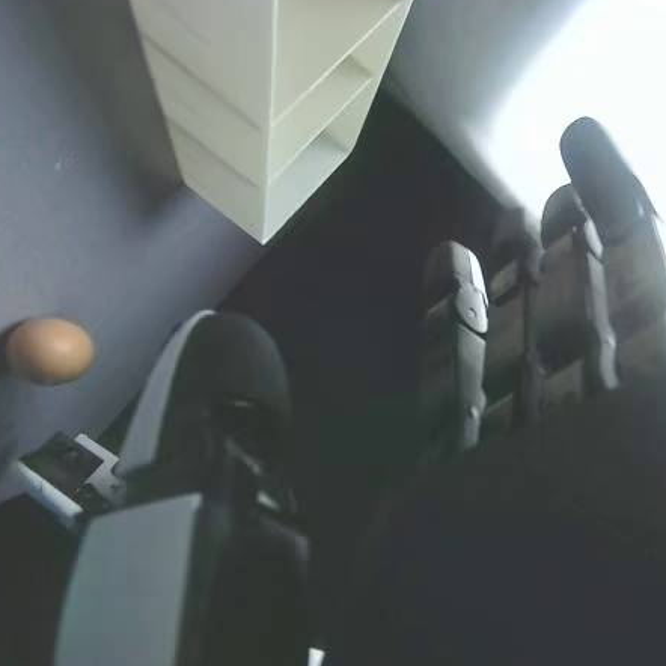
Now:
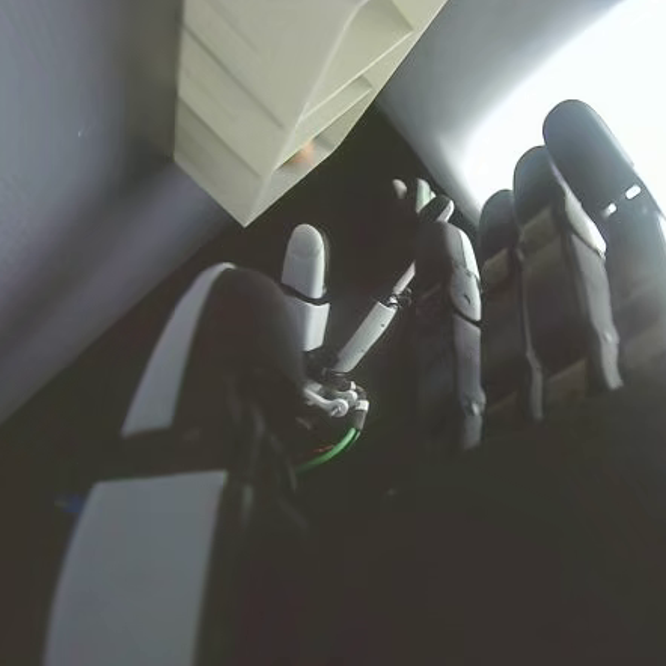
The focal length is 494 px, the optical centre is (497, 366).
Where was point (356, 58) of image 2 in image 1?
[336, 39]
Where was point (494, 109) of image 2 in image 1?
[517, 82]
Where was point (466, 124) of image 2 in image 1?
[489, 104]
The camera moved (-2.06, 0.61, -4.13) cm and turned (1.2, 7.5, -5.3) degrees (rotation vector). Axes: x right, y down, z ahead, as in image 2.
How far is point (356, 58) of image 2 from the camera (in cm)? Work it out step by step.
Same point in image 1: (336, 39)
Lens distortion: small
Without the rotation = (336, 39) rotated by (-1.2, -7.5, 5.3) degrees = (296, 21)
Disparity in x = 296 - 356 = -60 px
Pixels from centre = 296 - 497 = -201 px
Depth = (focal length * move right - pixels from centre * move ahead) / disparity = (494 * (-2.06) - (-201) * (-4.13)) / (-60) = (-1017.64 - 830.13) / (-60) = -1847.77 / (-60) = 30.8 cm
